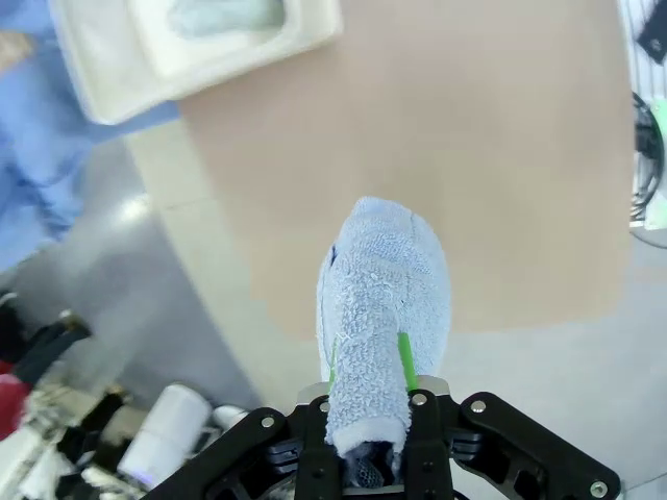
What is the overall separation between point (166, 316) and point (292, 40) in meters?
2.268

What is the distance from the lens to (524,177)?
421 millimetres

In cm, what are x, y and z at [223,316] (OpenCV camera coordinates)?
(-61.0, 34.3, 203.7)

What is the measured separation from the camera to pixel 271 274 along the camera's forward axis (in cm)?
60.8

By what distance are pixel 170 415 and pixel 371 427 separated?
113.31 inches

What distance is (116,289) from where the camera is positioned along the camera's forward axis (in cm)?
224.7

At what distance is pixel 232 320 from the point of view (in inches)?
80.24

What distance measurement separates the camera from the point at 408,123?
1.395 feet

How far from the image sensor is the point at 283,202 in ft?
1.732

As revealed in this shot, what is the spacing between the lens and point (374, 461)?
91 millimetres

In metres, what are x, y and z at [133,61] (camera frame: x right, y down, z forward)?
(-0.264, -0.257, 0.408)

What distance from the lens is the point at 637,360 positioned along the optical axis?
144.8cm

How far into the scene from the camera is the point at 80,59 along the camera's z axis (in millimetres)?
334

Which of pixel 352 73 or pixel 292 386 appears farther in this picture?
pixel 292 386

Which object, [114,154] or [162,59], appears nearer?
[162,59]

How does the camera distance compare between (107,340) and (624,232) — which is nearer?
(624,232)

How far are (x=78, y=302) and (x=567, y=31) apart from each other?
326.2 centimetres

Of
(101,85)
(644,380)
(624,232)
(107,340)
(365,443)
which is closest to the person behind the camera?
(365,443)

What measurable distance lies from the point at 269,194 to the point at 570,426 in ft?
7.665

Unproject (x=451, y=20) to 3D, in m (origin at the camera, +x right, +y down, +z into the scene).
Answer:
(0.131, -0.258, 0.346)

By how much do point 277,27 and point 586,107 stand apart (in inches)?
14.91

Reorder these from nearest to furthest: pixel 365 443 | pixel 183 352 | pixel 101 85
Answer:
pixel 365 443
pixel 101 85
pixel 183 352

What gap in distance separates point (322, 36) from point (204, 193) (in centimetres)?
137.0
